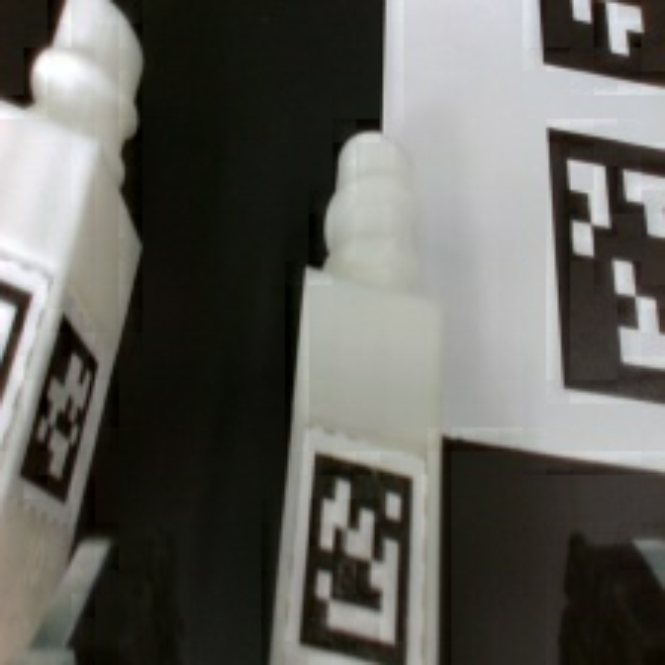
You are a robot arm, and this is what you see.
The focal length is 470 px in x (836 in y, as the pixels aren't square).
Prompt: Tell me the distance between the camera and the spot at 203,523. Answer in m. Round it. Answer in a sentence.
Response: It's 0.12 metres away.

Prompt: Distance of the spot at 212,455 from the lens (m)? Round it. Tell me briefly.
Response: Roughly 0.12 metres.

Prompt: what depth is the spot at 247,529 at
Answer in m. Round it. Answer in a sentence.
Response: That's 0.12 metres.

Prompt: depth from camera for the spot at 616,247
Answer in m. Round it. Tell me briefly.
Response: Around 0.14 metres.

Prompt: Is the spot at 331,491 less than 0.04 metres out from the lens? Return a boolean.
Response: false

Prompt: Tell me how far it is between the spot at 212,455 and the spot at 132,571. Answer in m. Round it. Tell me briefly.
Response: roughly 0.05 metres

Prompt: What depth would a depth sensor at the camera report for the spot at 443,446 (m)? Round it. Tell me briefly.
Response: Looks like 0.13 metres.

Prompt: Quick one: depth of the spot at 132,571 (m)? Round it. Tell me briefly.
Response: 0.08 metres from the camera.

